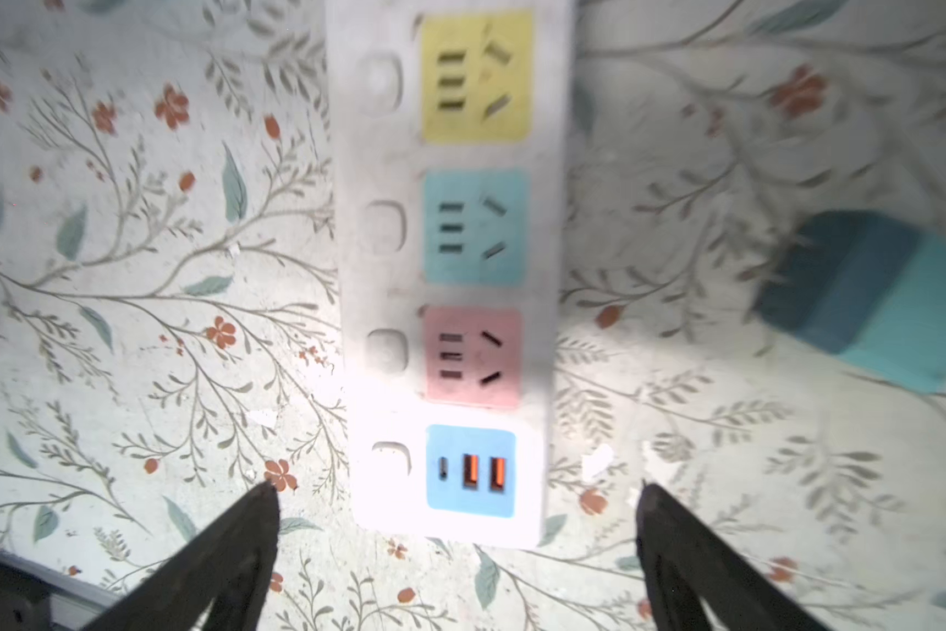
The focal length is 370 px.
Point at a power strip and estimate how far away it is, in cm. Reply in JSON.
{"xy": [451, 47], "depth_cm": 11.2}
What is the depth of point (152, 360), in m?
0.190
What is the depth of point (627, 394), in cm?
15.4
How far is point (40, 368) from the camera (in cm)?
20.3
